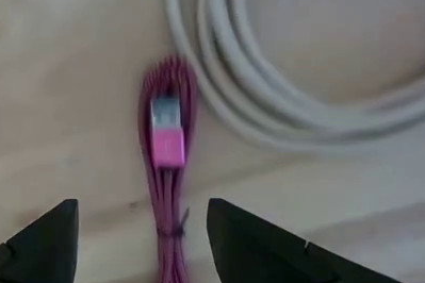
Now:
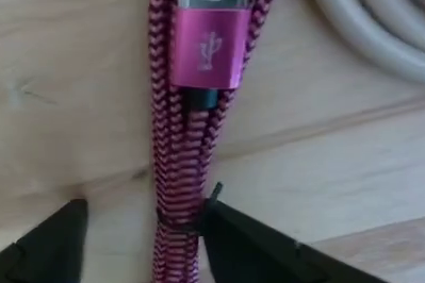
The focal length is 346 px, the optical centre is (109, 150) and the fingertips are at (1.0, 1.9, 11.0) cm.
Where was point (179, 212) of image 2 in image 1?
[165, 226]
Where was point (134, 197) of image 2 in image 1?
[136, 217]
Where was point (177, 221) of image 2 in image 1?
[165, 232]
